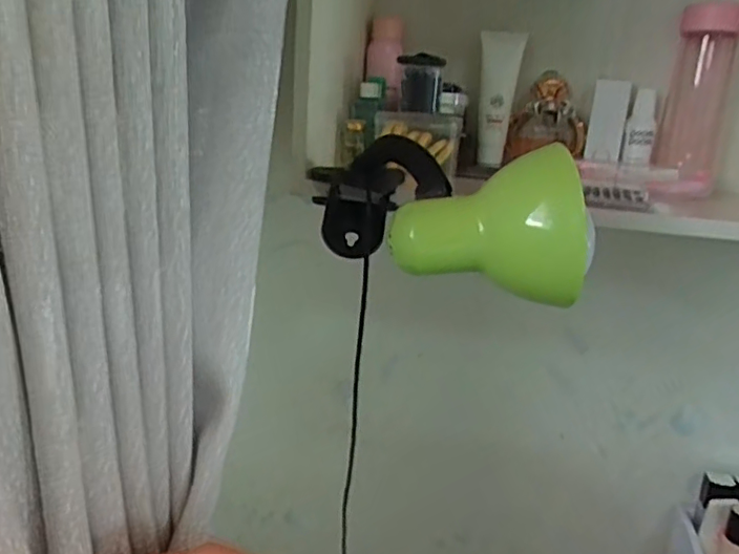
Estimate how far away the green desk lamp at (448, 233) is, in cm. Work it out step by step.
Opposite edges: (307, 173), (596, 239)
Physical size ≈ 24.2 cm
Apparent size = √((596 − 307)² + (239 − 173)²) = 296 px
Focal length ≈ 640 px
Distance from the camera = focal length × physical size ÷ apparent size = 640 × 24.2 ÷ 296 = 52.3 cm
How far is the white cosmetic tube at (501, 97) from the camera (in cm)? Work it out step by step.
Opposite edges: (504, 31), (498, 168)
Physical size ≈ 16.6 cm
Apparent size = √((504 − 498)² + (168 − 31)²) = 137 px
Distance from the camera = focal length × physical size ÷ apparent size = 640 × 16.6 ÷ 137 = 77.5 cm
